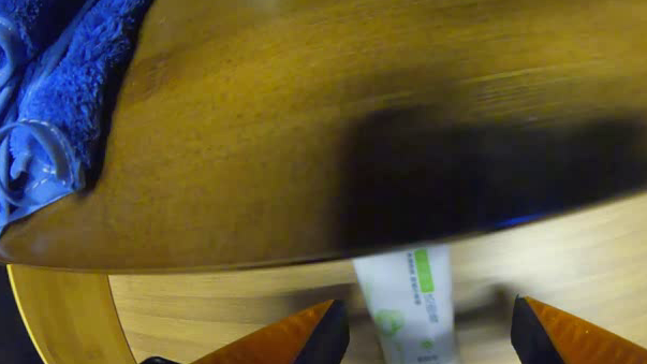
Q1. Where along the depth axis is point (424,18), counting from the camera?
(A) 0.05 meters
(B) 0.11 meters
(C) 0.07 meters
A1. C

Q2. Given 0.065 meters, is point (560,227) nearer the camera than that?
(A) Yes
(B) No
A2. B

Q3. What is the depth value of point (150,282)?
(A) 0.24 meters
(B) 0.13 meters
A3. A

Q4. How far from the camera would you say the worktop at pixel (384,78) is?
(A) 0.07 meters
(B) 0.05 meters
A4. A

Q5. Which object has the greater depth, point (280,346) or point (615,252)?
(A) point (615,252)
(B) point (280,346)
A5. A

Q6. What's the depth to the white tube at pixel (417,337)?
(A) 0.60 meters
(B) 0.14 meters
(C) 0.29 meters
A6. B

